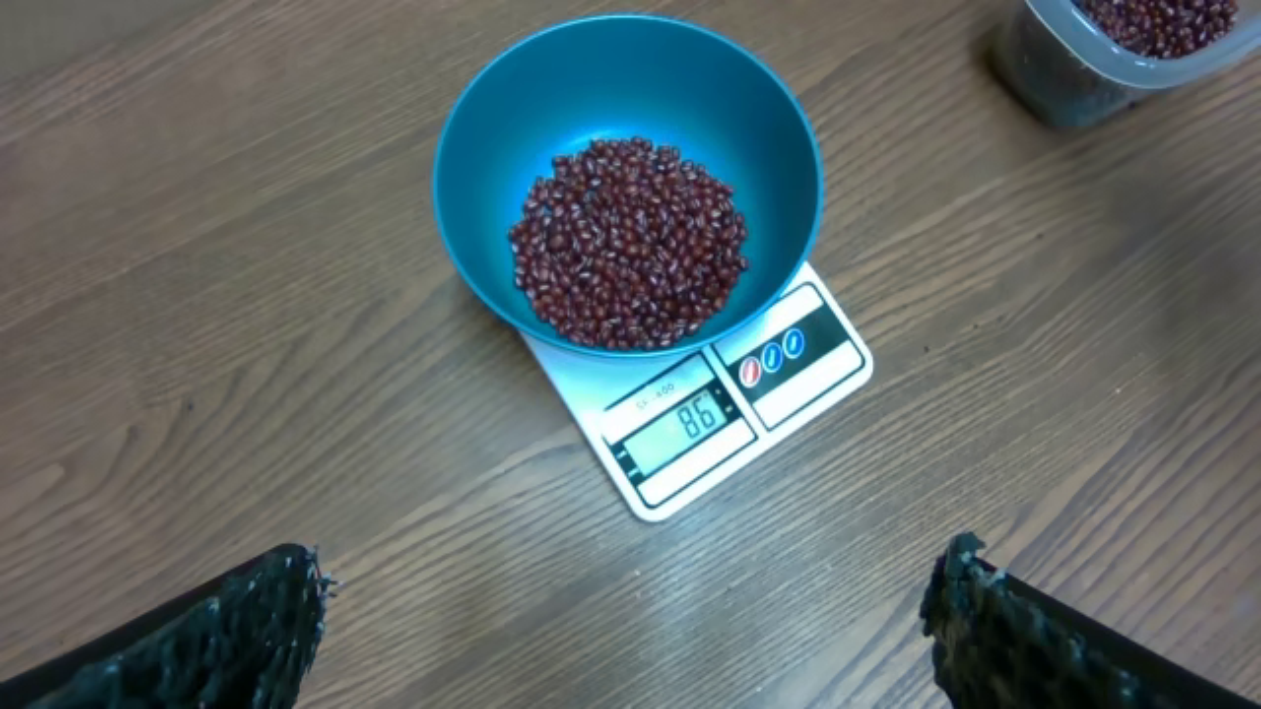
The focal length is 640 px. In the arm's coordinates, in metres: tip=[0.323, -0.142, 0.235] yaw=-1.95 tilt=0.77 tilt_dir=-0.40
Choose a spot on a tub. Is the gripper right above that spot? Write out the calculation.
Tub: pixel (1104, 58)
Where the gripper would land: (620, 571)
Gap right in the picture ~ 0.252 m
Gap up in the picture ~ 0.261 m
Picture right, in the arm's axes = (cos(yaw), sin(yaw)) = (cos(-1.95), sin(-1.95)) = (-0.370, -0.929)
Picture up, in the arm's axes = (-sin(yaw), cos(yaw)) = (0.929, -0.370)
Move = gap right * picture right + gap up * picture up = 0.252 * (-0.370, -0.929) + 0.261 * (0.929, -0.370) = (0.149, -0.331) m
Goal = tip + move = (0.323, -0.142) + (0.149, -0.331) = (0.472, -0.473) m
Length of the move = sqrt(0.149**2 + (-0.331)**2) = 0.363 m
Lined up (within 0.02 m)? 0.363 >= 0.02, so no
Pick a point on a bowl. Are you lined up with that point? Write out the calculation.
Bowl: pixel (493, 119)
Where the gripper would land: (620, 571)
Gap right in the picture ~ -0.065 m
Gap up in the picture ~ 0.204 m
Picture right, in the arm's axes = (cos(yaw), sin(yaw)) = (cos(-1.95), sin(-1.95)) = (-0.370, -0.929)
Picture up, in the arm's axes = (-sin(yaw), cos(yaw)) = (0.929, -0.370)
Move = gap right * picture right + gap up * picture up = -0.065 * (-0.370, -0.929) + 0.204 * (0.929, -0.370) = (0.214, -0.015) m
Goal = tip + move = (0.323, -0.142) + (0.214, -0.015) = (0.537, -0.157) m
Length of the move = sqrt(0.214**2 + (-0.015)**2) = 0.215 m
Lined up (within 0.02 m)? 0.215 >= 0.02, so no
